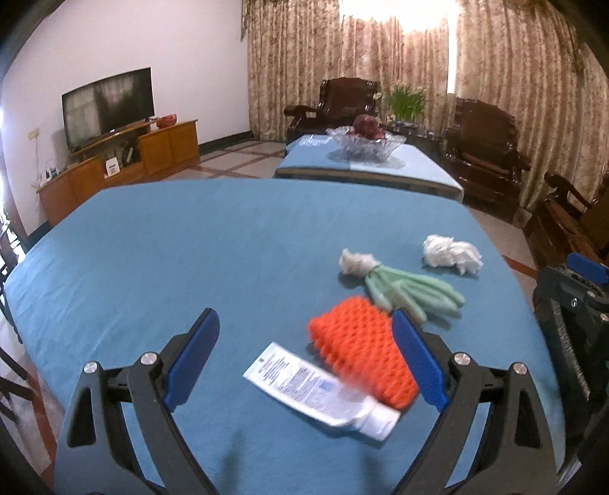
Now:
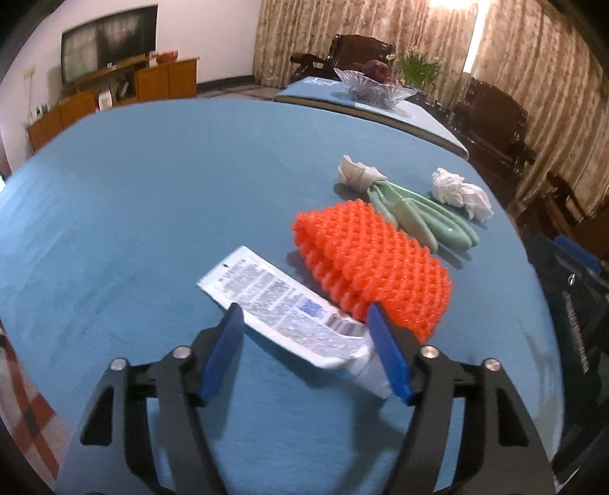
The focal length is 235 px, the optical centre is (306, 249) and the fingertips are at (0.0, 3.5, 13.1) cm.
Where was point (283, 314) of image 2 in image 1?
[307, 392]
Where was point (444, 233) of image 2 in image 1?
[432, 305]
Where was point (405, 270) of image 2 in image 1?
[392, 353]
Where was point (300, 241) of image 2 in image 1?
[314, 338]
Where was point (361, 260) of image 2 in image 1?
[359, 351]
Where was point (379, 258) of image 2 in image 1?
[372, 347]
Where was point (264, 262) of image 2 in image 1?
[289, 353]
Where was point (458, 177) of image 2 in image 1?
[446, 240]
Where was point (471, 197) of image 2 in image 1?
[460, 255]
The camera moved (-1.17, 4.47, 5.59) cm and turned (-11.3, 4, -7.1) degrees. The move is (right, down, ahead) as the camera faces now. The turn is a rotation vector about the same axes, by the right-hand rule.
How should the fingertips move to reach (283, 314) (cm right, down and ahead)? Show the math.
In image 1: (307, 392)
Lens distortion: too large to triangulate
Estimated depth ≈ 13.6 cm
Right of the camera = (x - centre x) · depth / focal length = (283 - 306) · 13.6 / 235 = -1.3 cm
Down from the camera = (y - centre y) · depth / focal length = (314 - 249) · 13.6 / 235 = 3.8 cm
From the fingertips = (right, down, depth) - fingertips = (-1.3, 3.8, 13.6) - (0.0, 3.5, 13.1) = (-1.3, 0.3, 0.5) cm
Between the fingers? yes
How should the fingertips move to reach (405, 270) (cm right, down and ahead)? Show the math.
In image 1: (392, 353)
Lens distortion: too large to triangulate
Estimated depth ≈ 13.6 cm
Right of the camera ≈ 6.1 cm
Down from the camera ≈ 1.3 cm
From the fingertips = (right, down, depth) - fingertips = (6.1, 1.3, 13.6) - (0.0, 3.5, 13.1) = (6.1, -2.2, 0.5) cm
Between the fingers? no
